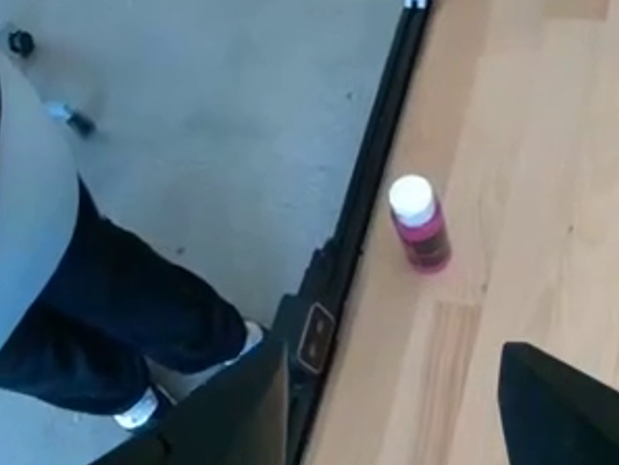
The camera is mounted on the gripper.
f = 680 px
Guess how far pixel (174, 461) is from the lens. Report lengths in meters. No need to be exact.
Pixel (174, 461) is at a depth of 0.07m.
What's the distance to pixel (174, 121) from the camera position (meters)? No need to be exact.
Seen from the camera, pixel (174, 121) lies at a depth of 1.73m.
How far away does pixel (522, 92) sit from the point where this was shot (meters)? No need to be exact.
The estimated depth of pixel (522, 92) from the camera is 0.54m.
